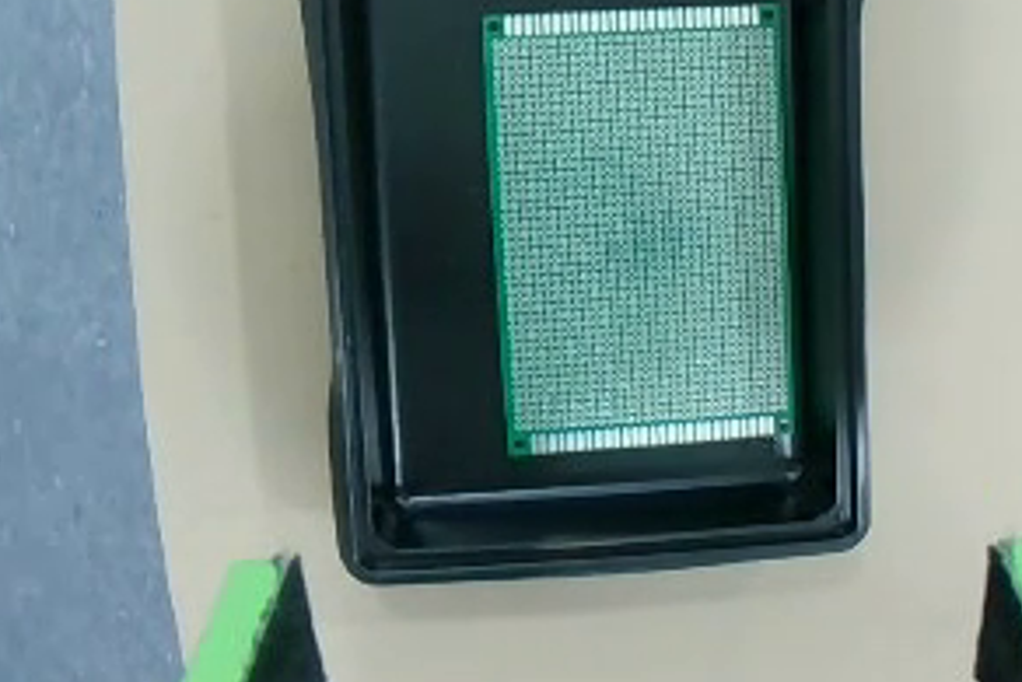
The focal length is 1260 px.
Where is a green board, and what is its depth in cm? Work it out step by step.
Location: (635, 124)
Endpoints: (632, 12), (653, 445)
Size in pixels = √((653 − 632)² + (445 − 12)²) = 434 px
Real size ≈ 11.8 cm
Distance = focal length × real size ÷ size in pixels = 1260 × 11.8 ÷ 434 = 34.3 cm
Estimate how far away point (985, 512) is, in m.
0.363
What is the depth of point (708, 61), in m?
0.336
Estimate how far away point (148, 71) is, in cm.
32.0
